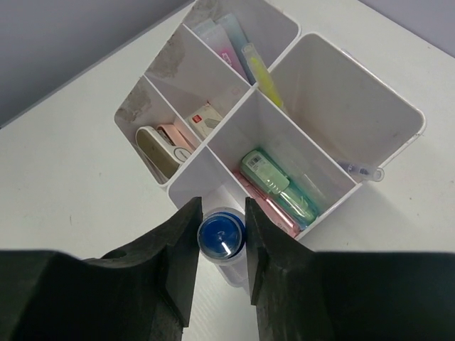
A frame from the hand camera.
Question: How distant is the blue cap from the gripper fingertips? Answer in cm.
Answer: 2.4 cm

